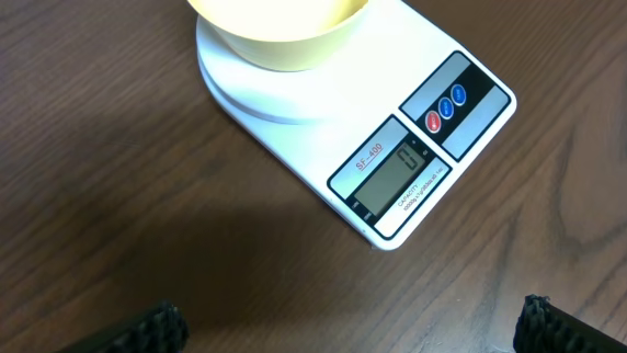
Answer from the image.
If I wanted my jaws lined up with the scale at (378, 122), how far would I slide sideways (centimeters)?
That's 1.7 cm right.

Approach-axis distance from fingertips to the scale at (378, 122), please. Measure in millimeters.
Approx. 166 mm.

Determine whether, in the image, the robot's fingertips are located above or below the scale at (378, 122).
In the image, the robot's fingertips are below the scale at (378, 122).

